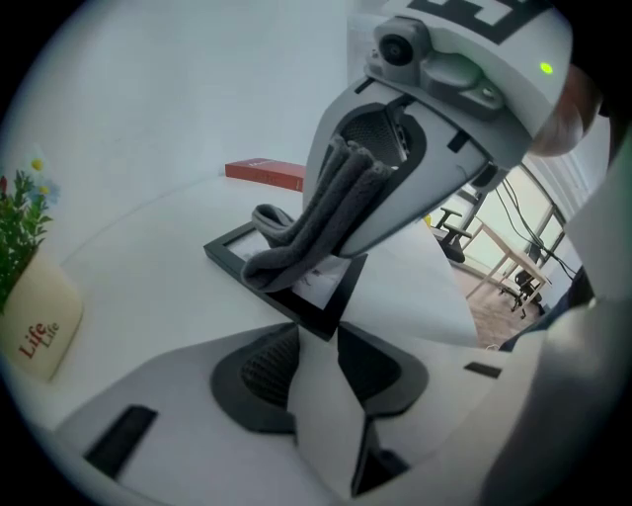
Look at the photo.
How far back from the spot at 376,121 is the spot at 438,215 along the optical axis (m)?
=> 1.625
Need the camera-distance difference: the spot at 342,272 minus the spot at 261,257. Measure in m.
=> 0.056
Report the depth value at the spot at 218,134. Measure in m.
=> 0.298
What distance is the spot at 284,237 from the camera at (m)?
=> 0.104
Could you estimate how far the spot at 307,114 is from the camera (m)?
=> 0.659
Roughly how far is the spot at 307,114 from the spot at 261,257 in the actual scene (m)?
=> 0.953
